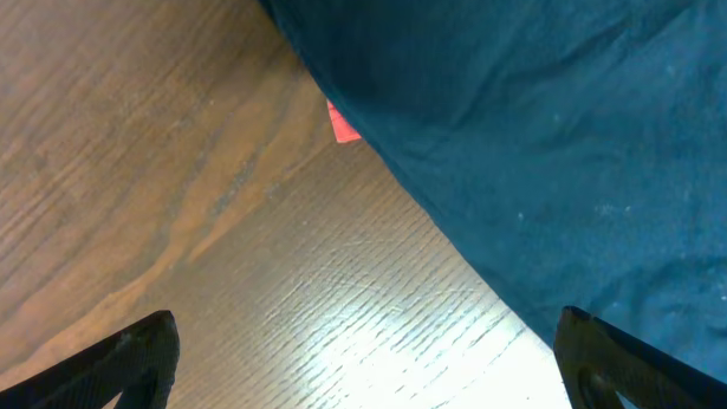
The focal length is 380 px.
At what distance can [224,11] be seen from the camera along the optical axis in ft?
0.675

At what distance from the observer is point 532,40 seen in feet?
0.645

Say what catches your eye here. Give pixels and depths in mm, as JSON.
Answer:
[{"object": "navy garment", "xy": [556, 130], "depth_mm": 204}]

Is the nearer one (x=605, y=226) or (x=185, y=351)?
(x=605, y=226)

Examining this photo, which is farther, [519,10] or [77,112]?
[77,112]

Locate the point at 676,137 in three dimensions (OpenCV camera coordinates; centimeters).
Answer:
(16.7, -3.5, 20.1)

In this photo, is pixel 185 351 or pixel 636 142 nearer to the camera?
pixel 636 142

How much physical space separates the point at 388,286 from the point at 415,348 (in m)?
0.041

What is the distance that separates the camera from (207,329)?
230 millimetres

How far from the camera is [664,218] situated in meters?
0.210

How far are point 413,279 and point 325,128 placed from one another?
3.92 inches

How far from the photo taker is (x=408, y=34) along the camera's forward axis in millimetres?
200

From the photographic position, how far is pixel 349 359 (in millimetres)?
230

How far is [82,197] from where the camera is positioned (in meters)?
0.222

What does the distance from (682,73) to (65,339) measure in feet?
1.246

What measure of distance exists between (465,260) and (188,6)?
8.20 inches

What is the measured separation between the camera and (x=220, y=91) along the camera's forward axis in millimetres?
212

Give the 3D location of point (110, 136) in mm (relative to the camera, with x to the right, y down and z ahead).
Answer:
(-144, -39, 217)
